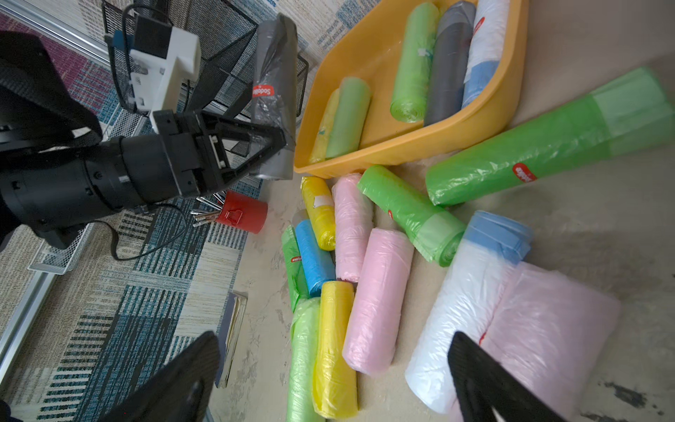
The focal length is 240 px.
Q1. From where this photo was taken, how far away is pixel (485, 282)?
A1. The camera is 17.5 cm from pixel (485, 282).

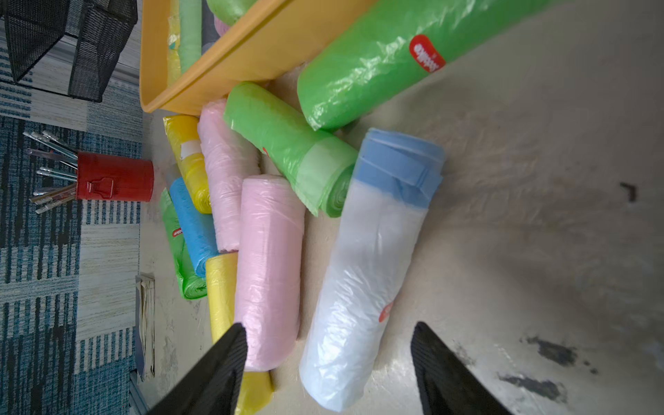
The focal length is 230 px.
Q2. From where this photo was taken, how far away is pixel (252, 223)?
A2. The camera is 17.7 cm from pixel (252, 223).

